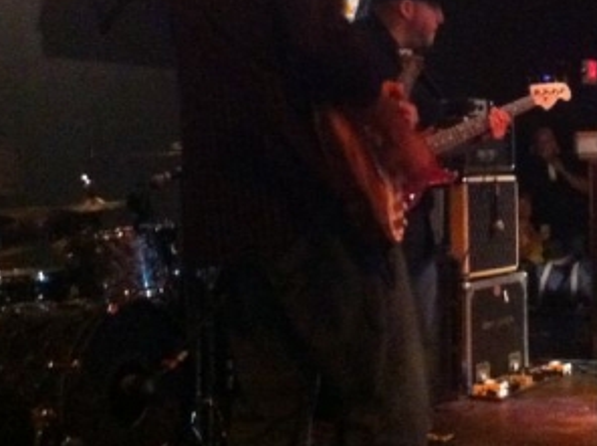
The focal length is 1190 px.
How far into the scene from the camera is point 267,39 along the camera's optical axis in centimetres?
240

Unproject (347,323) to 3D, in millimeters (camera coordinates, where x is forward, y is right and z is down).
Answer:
(2439, 101, 203)

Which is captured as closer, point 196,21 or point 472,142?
point 196,21

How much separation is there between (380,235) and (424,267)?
7.98ft

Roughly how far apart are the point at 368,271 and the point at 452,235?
144 inches

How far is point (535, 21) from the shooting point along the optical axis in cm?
1008

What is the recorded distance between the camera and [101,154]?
643cm

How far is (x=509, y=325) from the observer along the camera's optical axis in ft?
20.9

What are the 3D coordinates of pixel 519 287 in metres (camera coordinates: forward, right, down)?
(6.46, 1.20, 0.35)

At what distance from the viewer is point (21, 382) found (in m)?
4.13

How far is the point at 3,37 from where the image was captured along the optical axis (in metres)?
5.88

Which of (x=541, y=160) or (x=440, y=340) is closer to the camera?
(x=440, y=340)

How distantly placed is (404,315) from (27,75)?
3.92 metres

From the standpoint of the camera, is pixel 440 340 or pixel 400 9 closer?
pixel 400 9

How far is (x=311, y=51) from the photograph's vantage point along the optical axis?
233 cm

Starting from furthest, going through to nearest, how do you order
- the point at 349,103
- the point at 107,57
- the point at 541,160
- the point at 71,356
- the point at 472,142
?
1. the point at 541,160
2. the point at 107,57
3. the point at 472,142
4. the point at 71,356
5. the point at 349,103

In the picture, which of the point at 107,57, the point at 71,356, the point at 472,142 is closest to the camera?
the point at 71,356

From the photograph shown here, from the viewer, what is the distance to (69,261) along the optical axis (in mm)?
4601

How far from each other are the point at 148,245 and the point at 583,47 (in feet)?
21.7

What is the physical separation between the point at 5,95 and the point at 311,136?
3822 mm

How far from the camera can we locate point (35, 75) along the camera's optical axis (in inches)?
238

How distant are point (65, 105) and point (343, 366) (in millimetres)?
4077

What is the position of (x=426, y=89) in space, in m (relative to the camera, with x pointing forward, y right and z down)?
(5.30, 0.57, -0.60)
